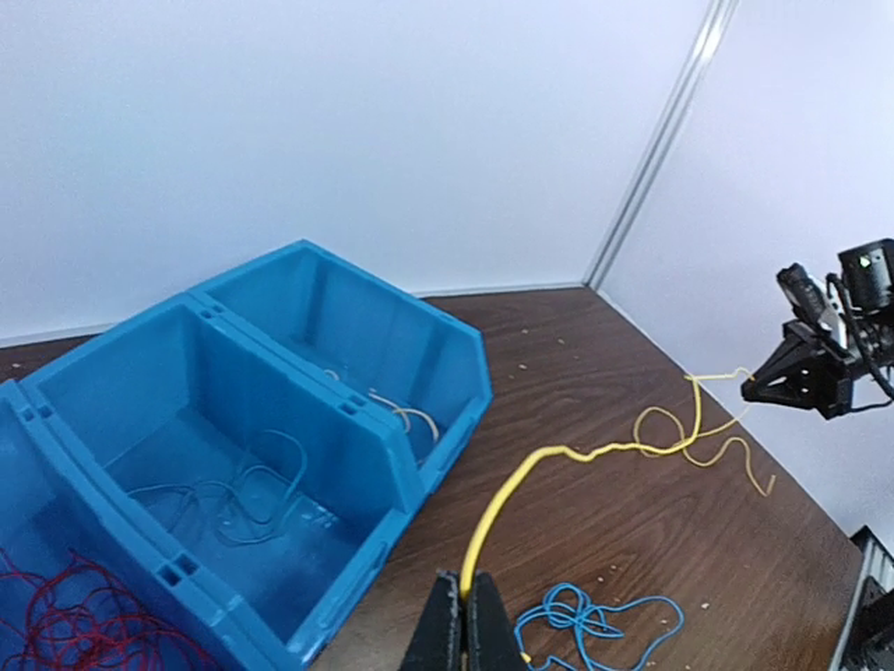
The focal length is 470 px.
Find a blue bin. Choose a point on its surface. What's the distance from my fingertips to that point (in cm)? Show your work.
Where the fingertips would meet: pixel (464, 593), depth: about 9.3 cm
Blue bin: pixel (349, 329), depth: about 46.0 cm
Ahead = object depth - fingertip depth = 46.0 - 9.3 = 36.7 cm
Right of the fingertips: about -11.0 cm
Down from the fingertips: about -7.3 cm
Total distance = sqrt(ahead^2 + right^2 + down^2) = sqrt(36.7^2 + (-11.0)^2 + (-7.3)^2) = 39.0 cm
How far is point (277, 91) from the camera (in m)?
0.397
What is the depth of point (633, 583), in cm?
37.7
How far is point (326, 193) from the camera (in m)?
0.508
